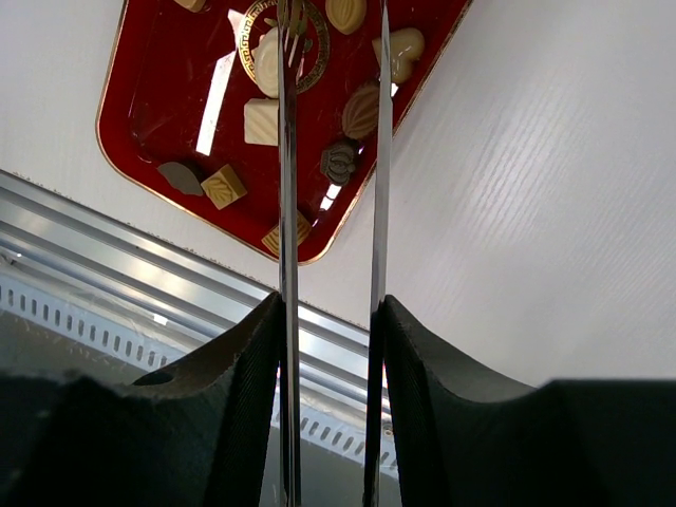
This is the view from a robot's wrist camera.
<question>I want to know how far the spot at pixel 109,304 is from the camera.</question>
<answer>13.4 inches.</answer>
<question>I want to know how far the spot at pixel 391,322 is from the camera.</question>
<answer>4.7 inches.</answer>
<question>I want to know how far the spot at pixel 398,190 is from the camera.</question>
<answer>10.5 inches.</answer>
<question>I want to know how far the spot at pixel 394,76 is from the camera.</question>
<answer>9.0 inches.</answer>
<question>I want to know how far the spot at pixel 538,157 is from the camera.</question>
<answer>9.6 inches.</answer>
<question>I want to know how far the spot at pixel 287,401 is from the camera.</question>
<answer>5.0 inches.</answer>
